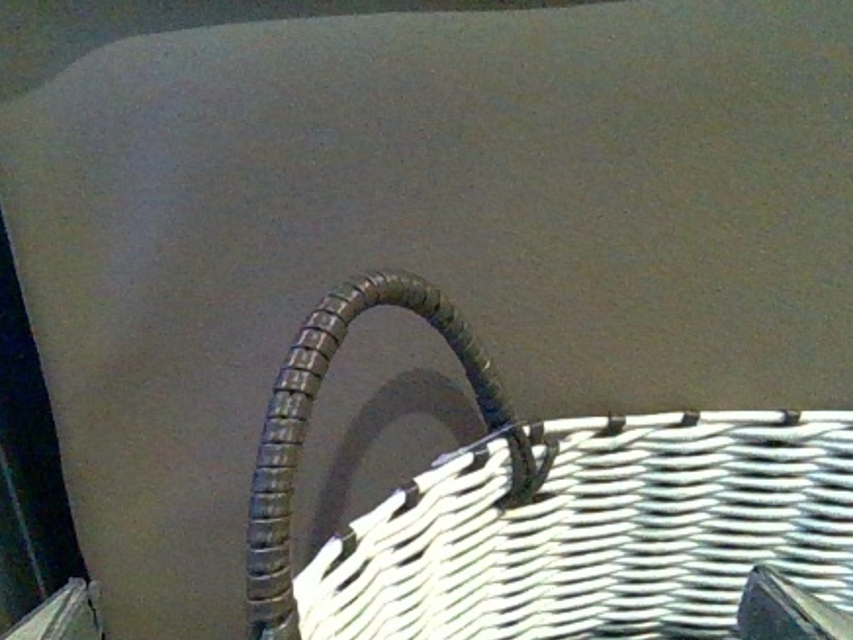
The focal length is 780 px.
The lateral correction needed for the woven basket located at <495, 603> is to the right.
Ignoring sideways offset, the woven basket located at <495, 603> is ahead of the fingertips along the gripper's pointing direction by 17 cm.
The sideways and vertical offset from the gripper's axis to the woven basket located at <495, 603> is 6 cm to the right and 16 cm down.
